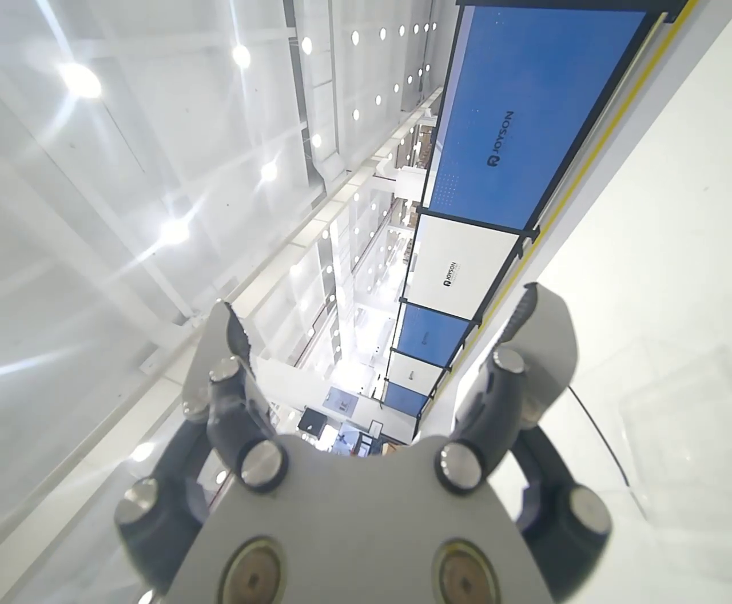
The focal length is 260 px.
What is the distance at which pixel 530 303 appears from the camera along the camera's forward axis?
0.293ft

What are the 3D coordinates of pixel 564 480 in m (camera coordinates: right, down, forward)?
(0.049, 0.054, 0.070)

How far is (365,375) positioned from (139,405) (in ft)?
12.755

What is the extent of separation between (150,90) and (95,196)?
103.8cm

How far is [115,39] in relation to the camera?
1.938 metres

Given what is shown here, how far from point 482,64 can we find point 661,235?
5.163 ft

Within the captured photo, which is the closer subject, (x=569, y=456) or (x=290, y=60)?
(x=569, y=456)

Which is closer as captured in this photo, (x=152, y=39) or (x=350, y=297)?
(x=152, y=39)

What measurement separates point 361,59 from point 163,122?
3.163 meters

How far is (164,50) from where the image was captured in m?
2.208

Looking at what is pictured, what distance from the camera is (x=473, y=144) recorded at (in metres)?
1.670

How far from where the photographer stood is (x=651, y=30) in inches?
39.44

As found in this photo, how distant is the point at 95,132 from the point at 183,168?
2.109 feet

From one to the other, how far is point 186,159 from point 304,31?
2183mm

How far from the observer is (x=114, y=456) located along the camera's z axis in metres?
2.525

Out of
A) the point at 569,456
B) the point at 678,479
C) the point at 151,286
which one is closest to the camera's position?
the point at 678,479

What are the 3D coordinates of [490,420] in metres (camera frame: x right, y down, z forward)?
(0.027, 0.035, 0.065)

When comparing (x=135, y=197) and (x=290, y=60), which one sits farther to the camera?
(x=290, y=60)

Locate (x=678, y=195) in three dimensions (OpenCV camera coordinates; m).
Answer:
(0.278, -0.083, 0.240)

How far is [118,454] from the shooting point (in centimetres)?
253.7

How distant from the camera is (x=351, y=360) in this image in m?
6.117

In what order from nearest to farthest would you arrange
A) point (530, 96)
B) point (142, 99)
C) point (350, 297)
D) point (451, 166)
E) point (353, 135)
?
point (530, 96) → point (451, 166) → point (142, 99) → point (353, 135) → point (350, 297)

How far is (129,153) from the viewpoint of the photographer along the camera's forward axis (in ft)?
7.378
